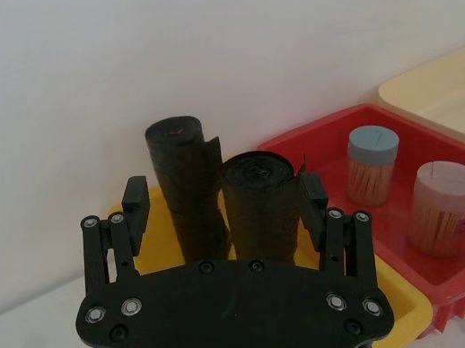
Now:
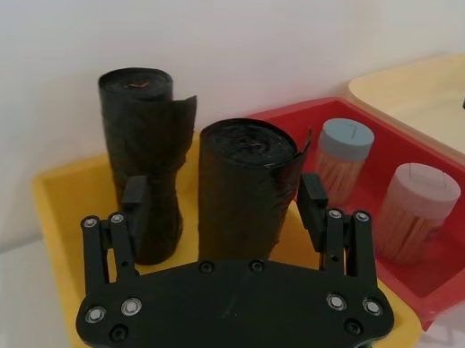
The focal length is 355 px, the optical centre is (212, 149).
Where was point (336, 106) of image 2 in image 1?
[366, 112]
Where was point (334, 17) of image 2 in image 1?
[350, 32]
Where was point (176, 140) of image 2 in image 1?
[209, 171]
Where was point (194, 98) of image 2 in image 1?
[217, 138]
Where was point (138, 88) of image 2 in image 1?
[175, 135]
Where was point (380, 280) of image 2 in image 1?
[397, 272]
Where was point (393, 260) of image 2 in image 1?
[430, 254]
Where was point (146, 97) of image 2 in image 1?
[181, 142]
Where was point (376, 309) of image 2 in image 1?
on the gripper
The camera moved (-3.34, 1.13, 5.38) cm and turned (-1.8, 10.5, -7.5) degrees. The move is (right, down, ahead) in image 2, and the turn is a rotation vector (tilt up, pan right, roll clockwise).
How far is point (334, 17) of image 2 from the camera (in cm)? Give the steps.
Same point in image 1: (350, 32)
Lens distortion: small
With the camera's turn undone = (350, 32) rotated by (1.8, -10.5, 7.5) degrees = (294, 40)
Parallax in x = 294 − 334 = -40 px
Pixels from centre = 294 − 212 = 82 px
Depth = (focal length × move right − pixels from centre × move ahead) / parallax = (355 × (-3.34) − 82 × 5.38) / (-40) = (-1185.7 − 441.16) / (-40) = -1626.86 / (-40) = 40.7 cm
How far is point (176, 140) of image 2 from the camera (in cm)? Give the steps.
Same point in image 1: (209, 171)
Lens distortion: small
With the camera's turn undone = (209, 171) rotated by (1.8, -10.5, 7.5) degrees = (141, 155)
Parallax in x = 141 − 176 = -35 px
Pixels from centre = 141 − 212 = -71 px
Depth = (focal length × move right − pixels from centre × move ahead) / parallax = (355 × (-3.34) − (-71) × 5.38) / (-35) = (-1185.7 − (-381.98)) / (-35) = -803.72 / (-35) = 23.0 cm
